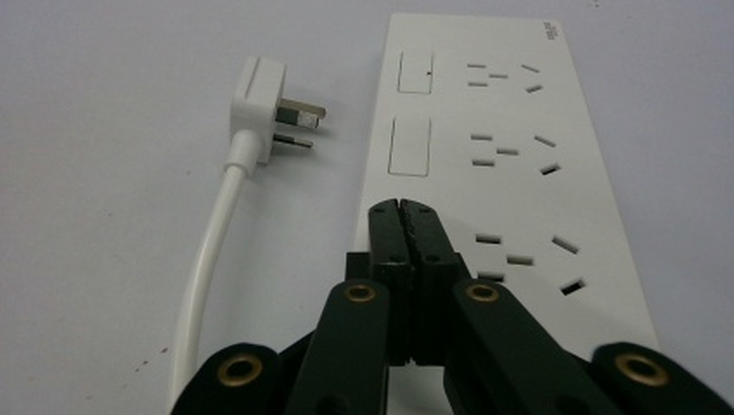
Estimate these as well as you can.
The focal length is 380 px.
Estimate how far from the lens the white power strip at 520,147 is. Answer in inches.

About 5.4 inches from the camera.

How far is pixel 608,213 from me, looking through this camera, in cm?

Roughly 12.1 centimetres from the viewpoint.

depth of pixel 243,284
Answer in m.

The camera is 0.136 metres from pixel 243,284.

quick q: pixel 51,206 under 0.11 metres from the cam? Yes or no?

No.

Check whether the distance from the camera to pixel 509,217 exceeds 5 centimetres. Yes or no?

Yes.

